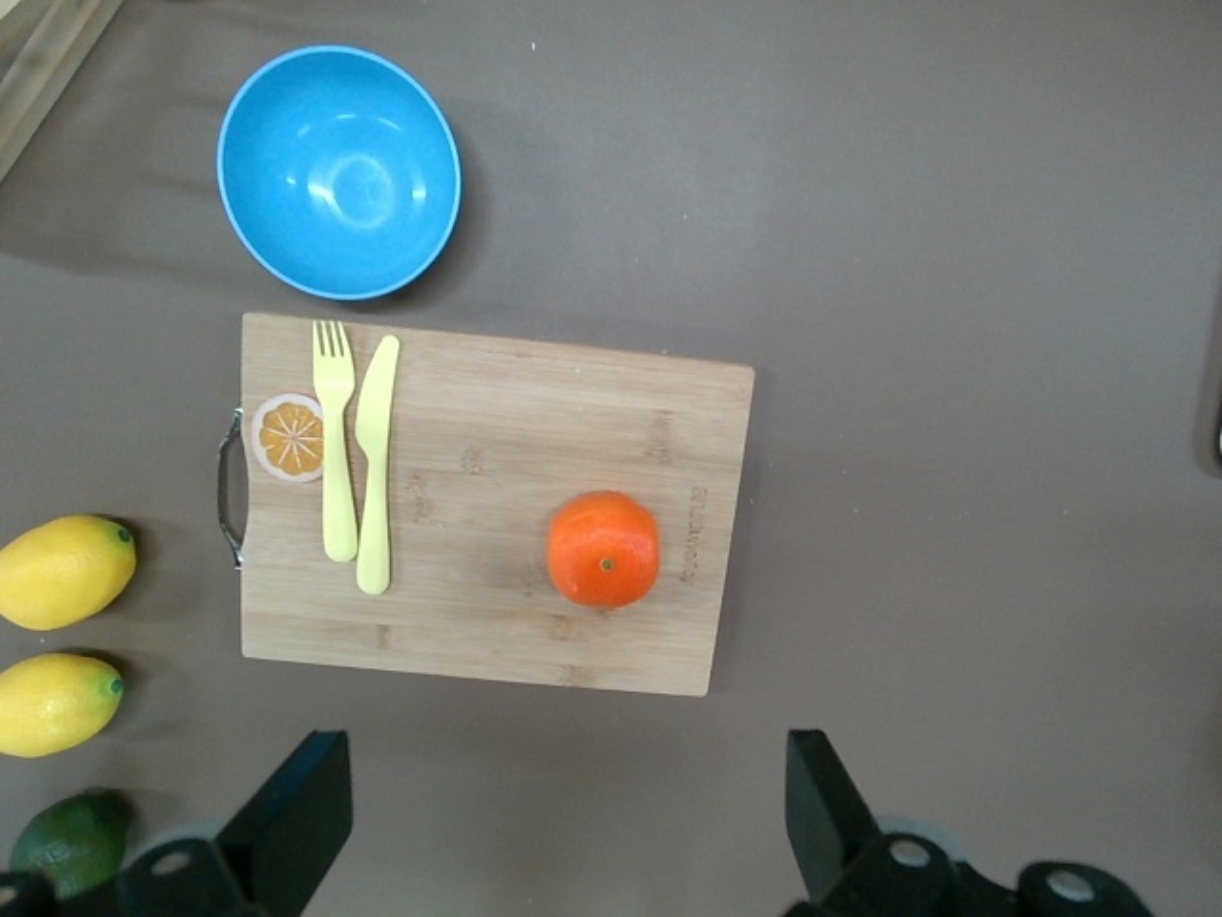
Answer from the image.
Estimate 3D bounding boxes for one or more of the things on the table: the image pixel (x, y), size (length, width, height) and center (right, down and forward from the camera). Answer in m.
- blue bowl: [338, 172], [0.133, 0.129, 0.051], [-0.155, -0.164, 0.442] m

